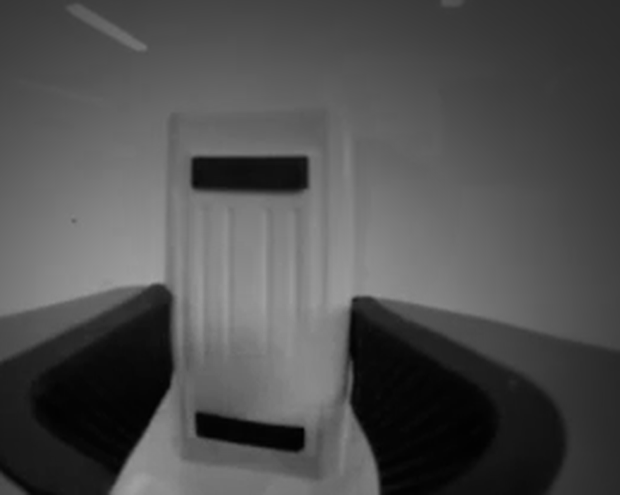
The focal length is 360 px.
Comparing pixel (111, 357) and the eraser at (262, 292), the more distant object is the eraser at (262, 292).
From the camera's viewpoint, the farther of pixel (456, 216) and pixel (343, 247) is pixel (456, 216).
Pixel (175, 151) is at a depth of ten centimetres.
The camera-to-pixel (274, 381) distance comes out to eleven centimetres.
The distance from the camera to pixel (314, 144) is ten centimetres.
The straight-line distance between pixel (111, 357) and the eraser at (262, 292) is four centimetres.
